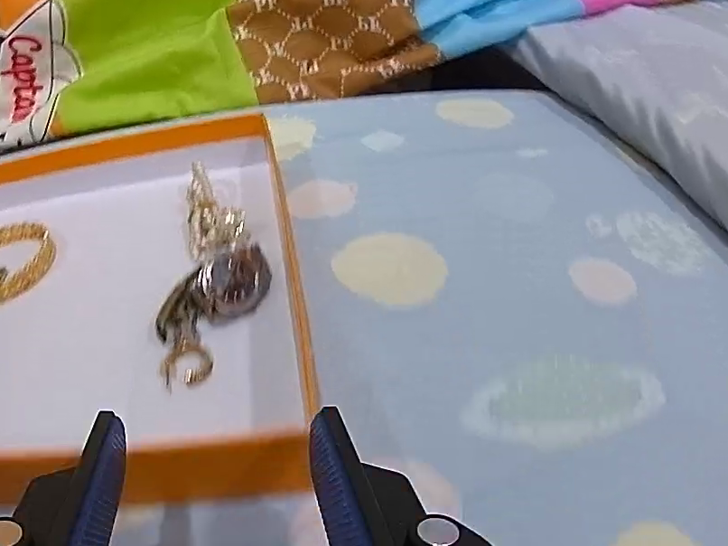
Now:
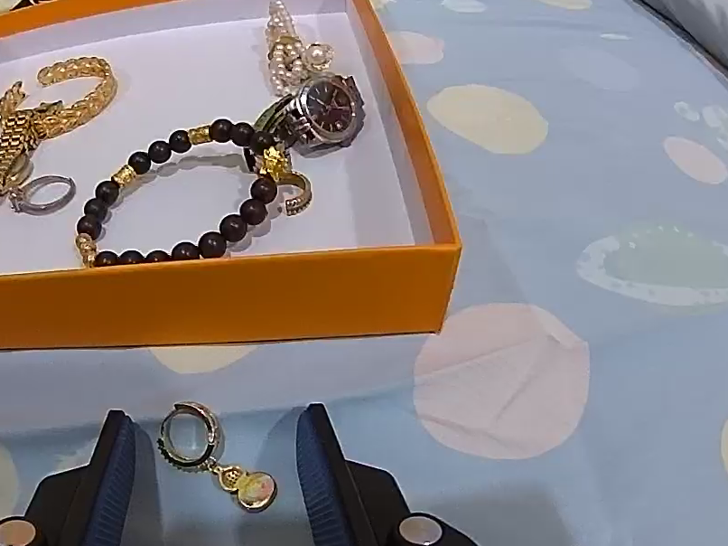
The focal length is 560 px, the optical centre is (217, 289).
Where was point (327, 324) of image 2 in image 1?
[215, 493]
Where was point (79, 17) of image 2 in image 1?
[22, 178]
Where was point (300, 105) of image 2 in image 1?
[205, 280]
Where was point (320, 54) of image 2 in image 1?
[231, 221]
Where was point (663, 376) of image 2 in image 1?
[541, 514]
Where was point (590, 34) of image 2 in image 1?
[506, 155]
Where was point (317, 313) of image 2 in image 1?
[204, 485]
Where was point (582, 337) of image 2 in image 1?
[457, 486]
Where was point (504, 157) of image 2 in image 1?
[400, 311]
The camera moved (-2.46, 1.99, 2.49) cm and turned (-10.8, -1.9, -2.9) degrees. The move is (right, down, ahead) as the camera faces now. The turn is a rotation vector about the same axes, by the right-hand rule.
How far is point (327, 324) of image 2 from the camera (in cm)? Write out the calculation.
Same point in image 1: (215, 493)
Lens distortion: too large to triangulate
Estimated depth ~ 13.5 cm
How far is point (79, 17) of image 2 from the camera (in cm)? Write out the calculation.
Same point in image 1: (22, 178)
Lens distortion: too large to triangulate
Estimated depth ~ 27.5 cm
